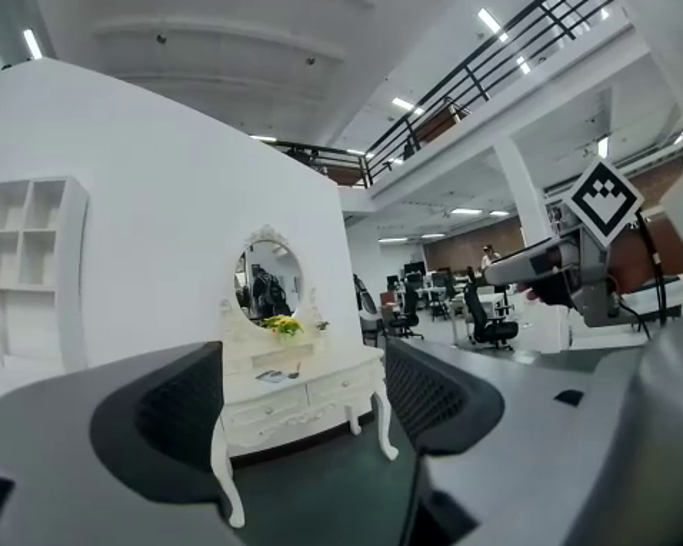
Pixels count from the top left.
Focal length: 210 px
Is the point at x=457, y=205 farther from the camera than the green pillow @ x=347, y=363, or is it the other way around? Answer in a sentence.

There isn't a green pillow in this view.

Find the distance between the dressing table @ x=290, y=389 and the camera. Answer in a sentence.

The camera is 0.94 metres from the dressing table @ x=290, y=389.

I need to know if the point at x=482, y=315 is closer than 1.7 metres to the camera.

No

